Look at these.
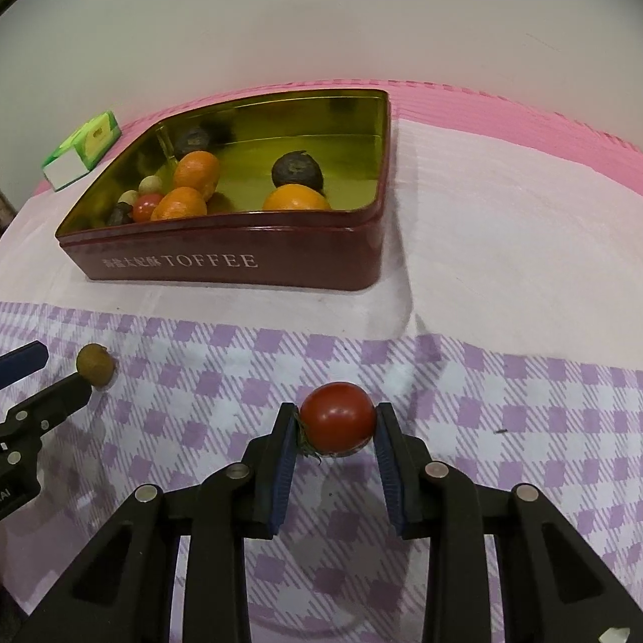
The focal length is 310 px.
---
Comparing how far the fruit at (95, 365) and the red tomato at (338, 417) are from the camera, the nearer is the red tomato.
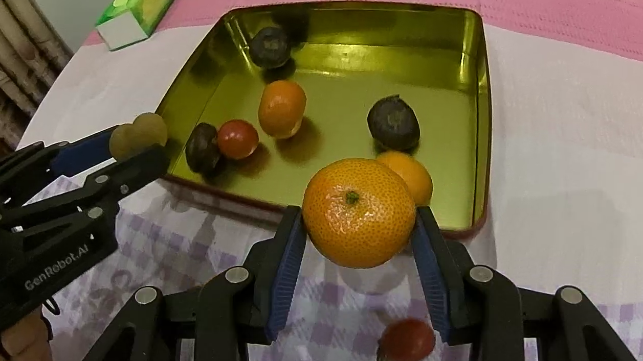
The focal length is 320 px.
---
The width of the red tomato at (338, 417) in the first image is 0.03 meters.
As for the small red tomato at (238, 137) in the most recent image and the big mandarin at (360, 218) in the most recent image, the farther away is the small red tomato.
